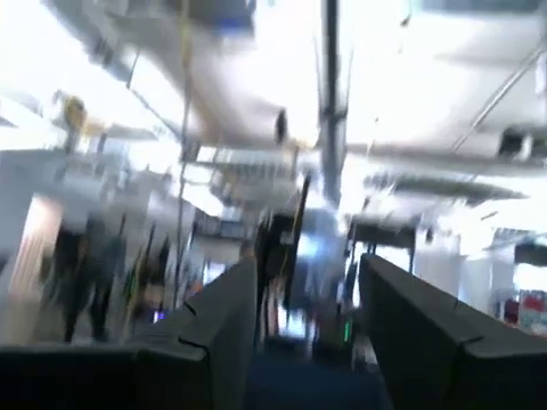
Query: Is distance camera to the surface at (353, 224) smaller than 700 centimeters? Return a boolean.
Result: true
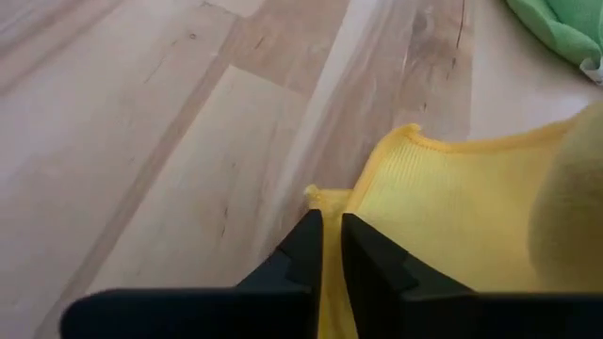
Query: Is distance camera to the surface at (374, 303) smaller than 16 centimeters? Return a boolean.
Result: true
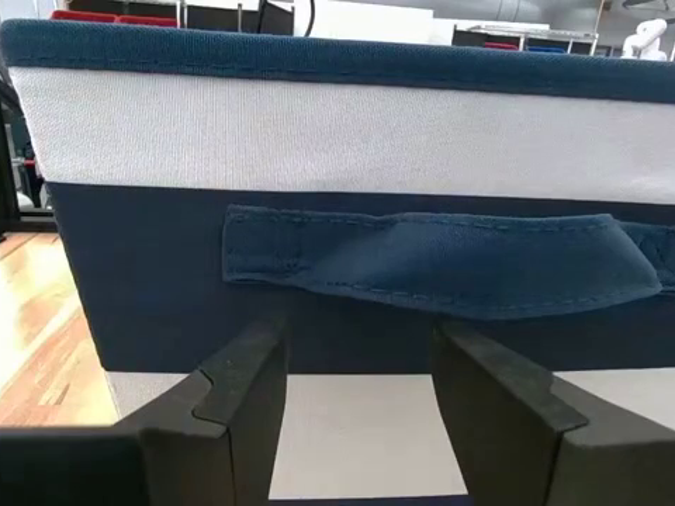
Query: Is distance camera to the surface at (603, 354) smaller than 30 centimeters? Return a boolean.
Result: true
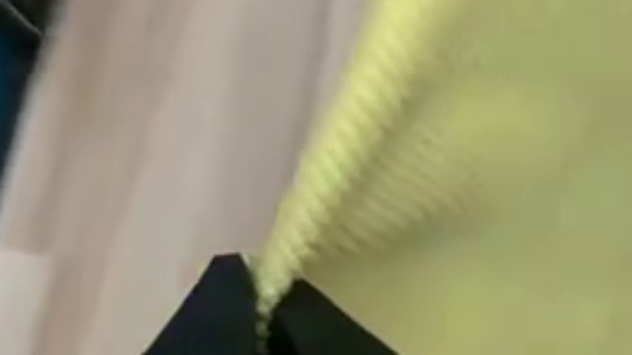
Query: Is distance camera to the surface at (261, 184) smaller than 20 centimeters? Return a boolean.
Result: false
